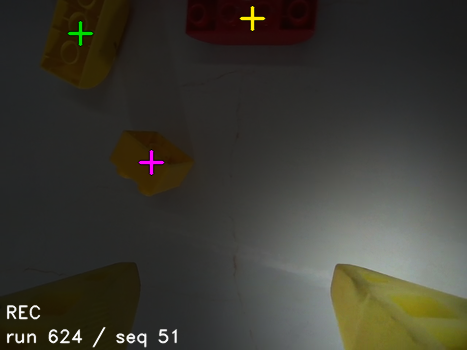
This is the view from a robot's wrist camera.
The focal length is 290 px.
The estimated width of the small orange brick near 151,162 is 42mm.
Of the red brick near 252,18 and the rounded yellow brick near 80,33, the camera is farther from the rounded yellow brick.
